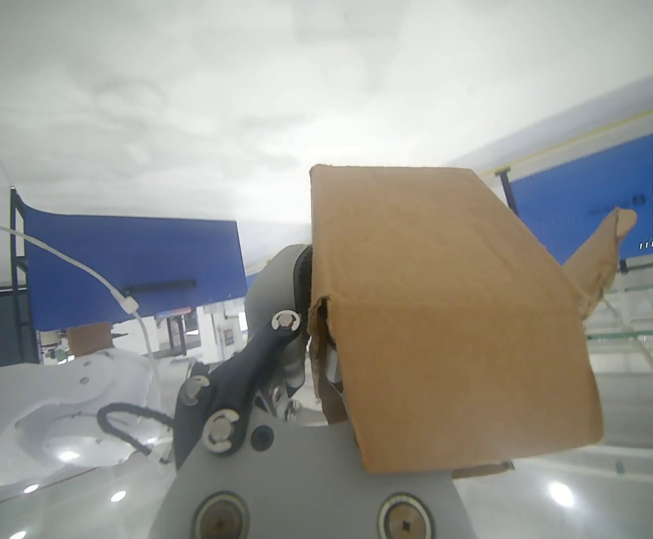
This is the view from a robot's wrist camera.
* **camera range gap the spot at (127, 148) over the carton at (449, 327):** 7.6 inches
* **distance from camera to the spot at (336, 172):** 4.8 inches
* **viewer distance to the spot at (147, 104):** 8.2 inches
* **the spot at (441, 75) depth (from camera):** 9.4 inches
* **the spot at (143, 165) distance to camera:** 11.6 inches
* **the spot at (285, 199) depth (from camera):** 19.8 inches
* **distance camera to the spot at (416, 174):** 4.8 inches
